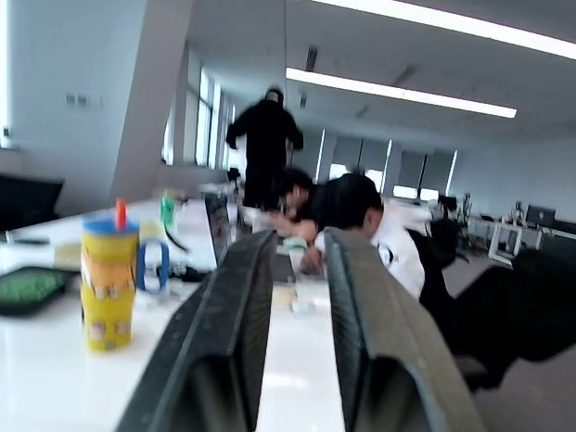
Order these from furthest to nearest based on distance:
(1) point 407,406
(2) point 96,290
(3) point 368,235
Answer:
(3) point 368,235
(2) point 96,290
(1) point 407,406

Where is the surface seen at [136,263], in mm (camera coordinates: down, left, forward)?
(84, 265, 499)

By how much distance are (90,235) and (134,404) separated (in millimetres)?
491

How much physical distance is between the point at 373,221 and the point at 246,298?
86.0cm

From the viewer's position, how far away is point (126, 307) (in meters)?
0.491

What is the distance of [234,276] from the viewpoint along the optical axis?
0.066m

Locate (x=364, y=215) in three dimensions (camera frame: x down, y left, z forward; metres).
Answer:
(-0.001, -0.235, 0.854)

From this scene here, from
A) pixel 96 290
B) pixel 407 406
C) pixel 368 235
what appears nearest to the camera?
pixel 407 406

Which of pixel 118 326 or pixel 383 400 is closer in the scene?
pixel 383 400

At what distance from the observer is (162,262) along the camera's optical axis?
0.515 m

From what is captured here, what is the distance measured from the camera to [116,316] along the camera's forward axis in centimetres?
47.8

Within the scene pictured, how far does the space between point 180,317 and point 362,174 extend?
0.858m

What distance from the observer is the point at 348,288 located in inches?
2.46

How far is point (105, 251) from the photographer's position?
0.454 metres

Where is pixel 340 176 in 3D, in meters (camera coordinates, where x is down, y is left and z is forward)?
(-0.121, -0.163, 0.870)

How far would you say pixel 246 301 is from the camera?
2.38 inches

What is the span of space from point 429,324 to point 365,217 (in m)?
0.833

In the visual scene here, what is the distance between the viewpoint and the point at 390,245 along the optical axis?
32.48 inches

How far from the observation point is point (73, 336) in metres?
0.494

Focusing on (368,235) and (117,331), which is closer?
(117,331)

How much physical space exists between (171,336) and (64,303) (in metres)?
0.708

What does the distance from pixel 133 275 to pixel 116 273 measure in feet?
0.103
